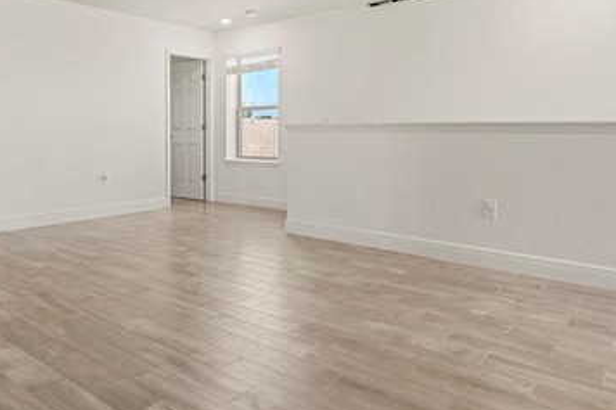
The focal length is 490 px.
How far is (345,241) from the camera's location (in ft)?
15.5

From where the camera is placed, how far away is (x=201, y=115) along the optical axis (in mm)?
7111

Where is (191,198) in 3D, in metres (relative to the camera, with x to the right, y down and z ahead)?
(-1.82, -0.11, 7.46)

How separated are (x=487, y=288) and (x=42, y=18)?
16.0 feet

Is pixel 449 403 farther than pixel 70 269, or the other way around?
pixel 70 269

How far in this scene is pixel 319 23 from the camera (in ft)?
19.6

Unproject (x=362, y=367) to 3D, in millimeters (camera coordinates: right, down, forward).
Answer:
(210, 676, 2268)

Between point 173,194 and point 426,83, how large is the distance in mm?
4249

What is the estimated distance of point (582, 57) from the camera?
15.4ft

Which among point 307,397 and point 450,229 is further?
point 450,229

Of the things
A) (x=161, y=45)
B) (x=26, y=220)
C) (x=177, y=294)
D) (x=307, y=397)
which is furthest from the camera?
(x=161, y=45)

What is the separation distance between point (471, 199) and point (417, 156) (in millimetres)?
528

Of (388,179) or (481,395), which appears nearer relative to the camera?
(481,395)

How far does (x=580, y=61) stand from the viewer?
4.69m

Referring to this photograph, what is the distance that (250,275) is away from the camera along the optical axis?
3.54 m

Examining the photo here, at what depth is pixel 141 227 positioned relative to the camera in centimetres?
509

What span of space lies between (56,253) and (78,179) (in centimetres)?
170

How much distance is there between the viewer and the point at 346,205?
15.5 ft

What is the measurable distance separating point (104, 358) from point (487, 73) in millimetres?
4435

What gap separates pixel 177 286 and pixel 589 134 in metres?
2.95

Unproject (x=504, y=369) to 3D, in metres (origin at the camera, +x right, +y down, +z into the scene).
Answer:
(0.81, 0.68, 2.37)

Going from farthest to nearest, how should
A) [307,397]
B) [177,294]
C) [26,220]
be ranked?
[26,220]
[177,294]
[307,397]

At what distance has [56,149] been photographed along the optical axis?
200 inches
